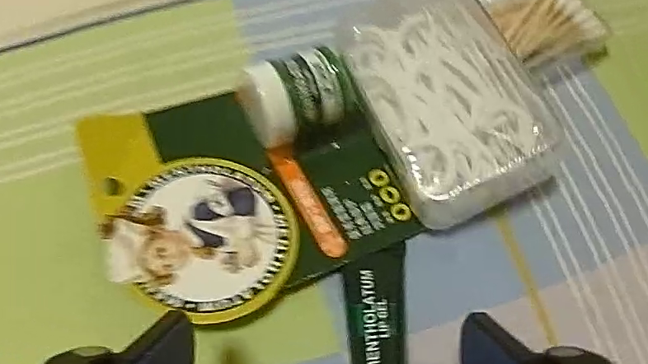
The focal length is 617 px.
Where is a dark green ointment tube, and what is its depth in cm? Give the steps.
Position in the image: (378, 359)
Endpoints: (349, 362), (407, 360)
Size in the image = √((407 − 349)² + (362 − 360)²) = 58 px
Real size ≈ 1.8 cm
Depth = focal length × real size / size in the image = 617 × 1.8 / 58 = 19.1 cm
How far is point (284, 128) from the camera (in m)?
0.215
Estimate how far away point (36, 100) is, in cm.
24.7
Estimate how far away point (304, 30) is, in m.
0.266
